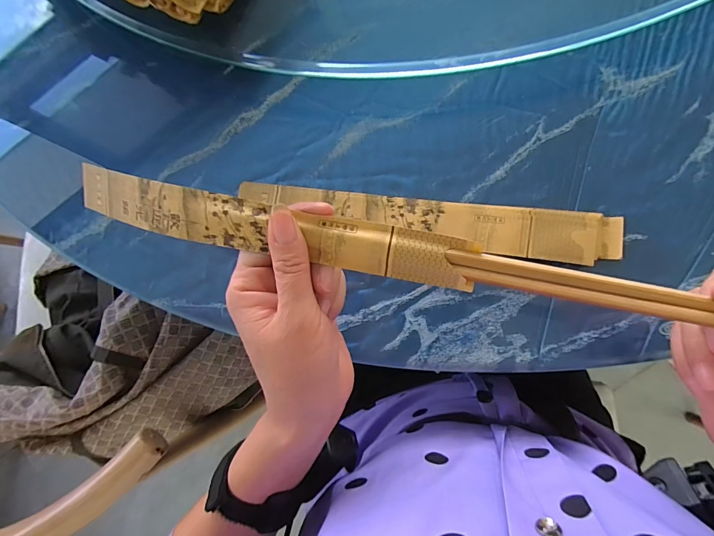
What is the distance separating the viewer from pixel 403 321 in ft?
0.948

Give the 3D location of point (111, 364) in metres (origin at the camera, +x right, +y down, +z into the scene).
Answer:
(-0.318, 0.125, 0.492)

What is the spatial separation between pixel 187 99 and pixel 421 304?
409 millimetres

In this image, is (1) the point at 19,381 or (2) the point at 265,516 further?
(1) the point at 19,381

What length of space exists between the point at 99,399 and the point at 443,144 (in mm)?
517

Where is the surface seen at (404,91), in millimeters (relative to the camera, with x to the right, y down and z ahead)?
(39, -143, 309)

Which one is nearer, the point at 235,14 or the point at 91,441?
the point at 235,14

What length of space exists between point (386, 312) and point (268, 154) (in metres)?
0.165

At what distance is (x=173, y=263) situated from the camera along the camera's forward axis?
319mm

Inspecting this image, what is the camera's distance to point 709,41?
279 mm

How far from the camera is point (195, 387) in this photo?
0.534 meters

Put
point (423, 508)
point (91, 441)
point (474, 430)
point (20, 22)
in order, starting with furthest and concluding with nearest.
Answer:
point (20, 22) → point (91, 441) → point (474, 430) → point (423, 508)

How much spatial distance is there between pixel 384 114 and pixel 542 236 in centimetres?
15.4

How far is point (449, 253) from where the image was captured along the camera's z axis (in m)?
0.188

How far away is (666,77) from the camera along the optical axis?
0.280 metres

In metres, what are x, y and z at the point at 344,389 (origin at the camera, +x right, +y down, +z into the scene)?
(-0.008, 0.073, 0.230)

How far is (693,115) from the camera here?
0.275 m

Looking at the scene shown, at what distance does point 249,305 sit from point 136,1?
0.259 metres

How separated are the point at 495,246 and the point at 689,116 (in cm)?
17.1

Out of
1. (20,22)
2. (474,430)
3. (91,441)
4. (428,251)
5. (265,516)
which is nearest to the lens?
(428,251)

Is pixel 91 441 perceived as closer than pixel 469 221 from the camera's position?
No

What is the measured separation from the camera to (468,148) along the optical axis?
11.71 inches

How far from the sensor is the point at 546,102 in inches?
11.46
